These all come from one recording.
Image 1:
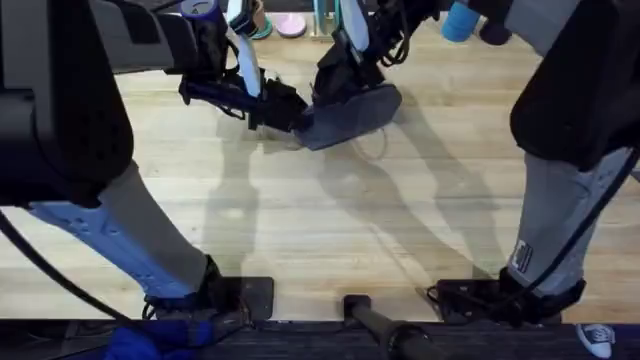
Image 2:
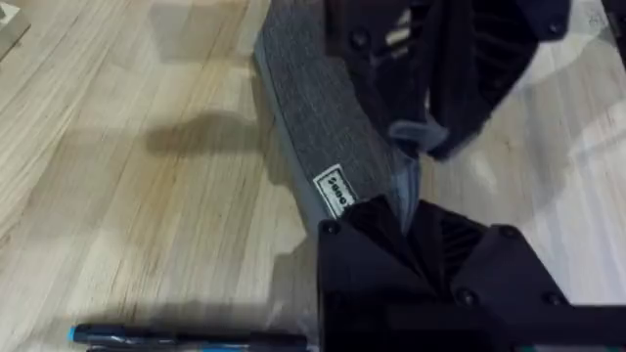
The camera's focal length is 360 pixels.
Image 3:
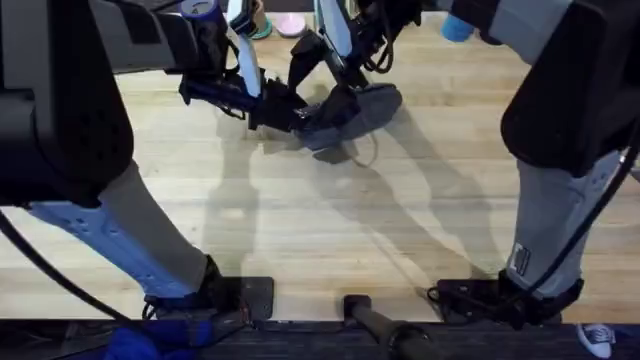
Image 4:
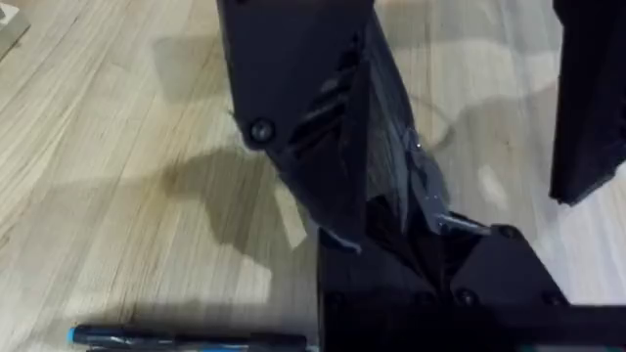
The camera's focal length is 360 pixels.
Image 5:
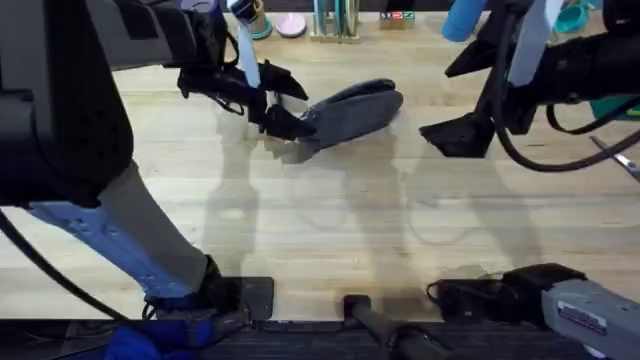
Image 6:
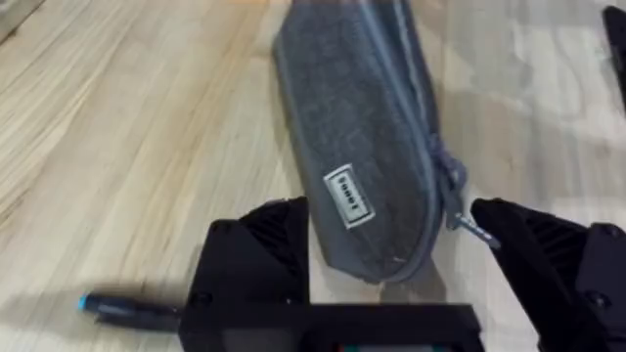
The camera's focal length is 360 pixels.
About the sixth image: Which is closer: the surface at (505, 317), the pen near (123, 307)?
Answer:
the pen near (123, 307)
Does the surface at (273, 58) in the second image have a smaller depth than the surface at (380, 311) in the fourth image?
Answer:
nope
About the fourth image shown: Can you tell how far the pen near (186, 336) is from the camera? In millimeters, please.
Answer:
202 mm
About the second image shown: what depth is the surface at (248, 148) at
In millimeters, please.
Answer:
268 mm
